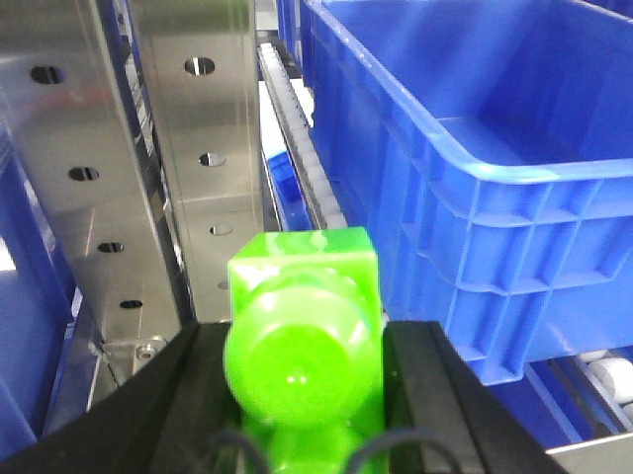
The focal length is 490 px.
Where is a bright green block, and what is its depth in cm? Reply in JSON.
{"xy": [304, 365], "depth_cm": 8.4}
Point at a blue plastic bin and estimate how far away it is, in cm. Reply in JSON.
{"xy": [473, 132], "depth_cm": 63.8}
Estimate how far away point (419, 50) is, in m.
0.611
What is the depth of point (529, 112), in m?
0.662
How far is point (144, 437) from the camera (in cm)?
7.1
